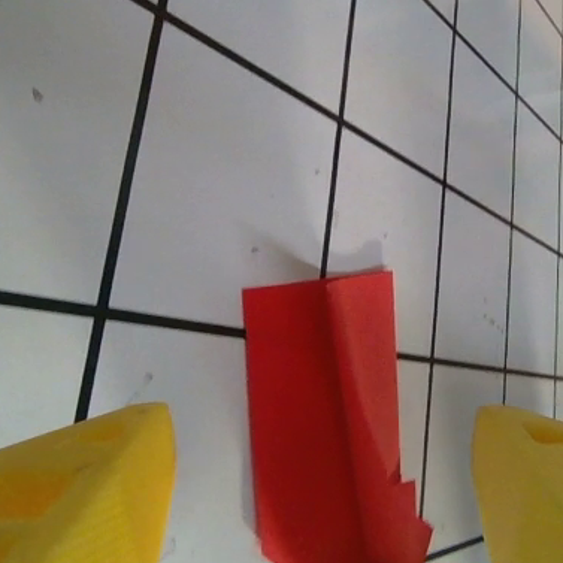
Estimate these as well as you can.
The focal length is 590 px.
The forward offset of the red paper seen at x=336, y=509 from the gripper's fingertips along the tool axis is 0.09 meters.
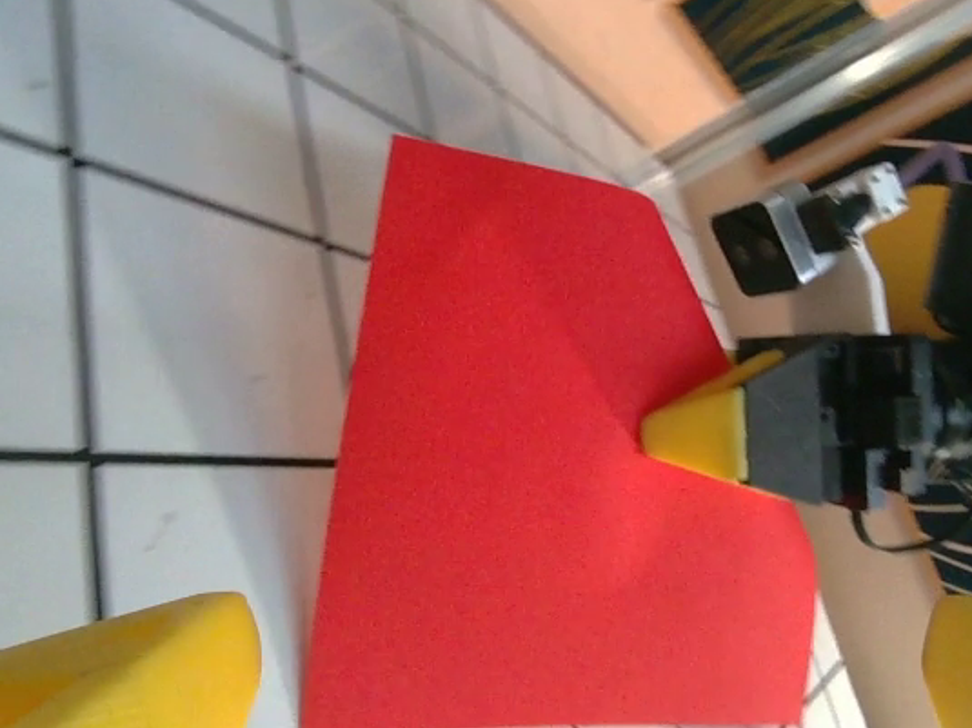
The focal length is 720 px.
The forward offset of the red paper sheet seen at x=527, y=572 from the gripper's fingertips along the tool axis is 0.12 meters.
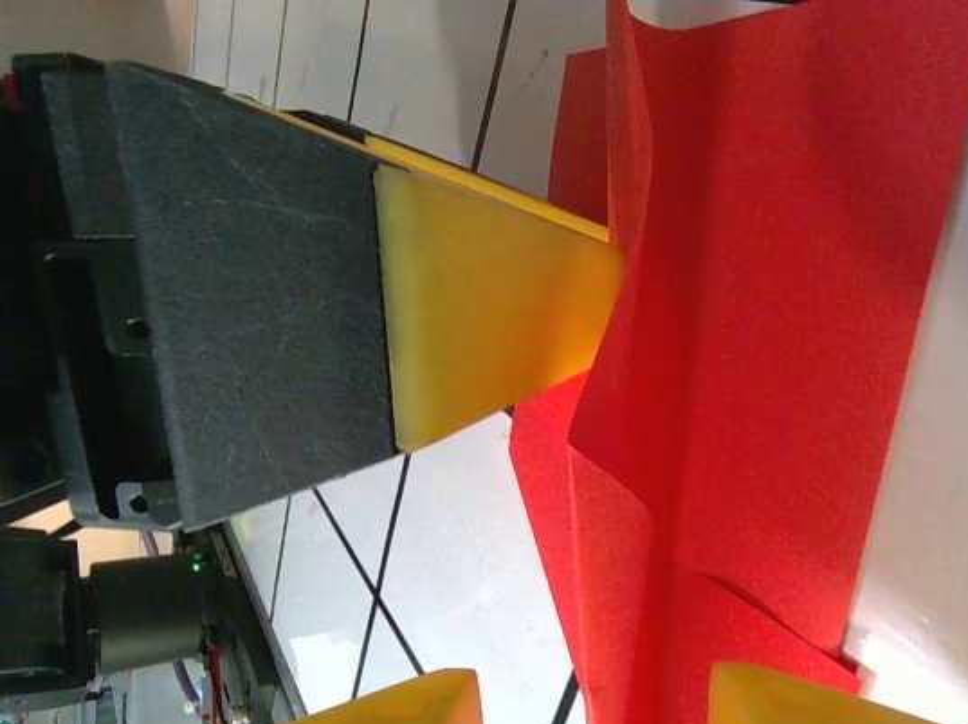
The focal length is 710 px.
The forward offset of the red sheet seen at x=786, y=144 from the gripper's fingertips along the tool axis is 0.06 meters.
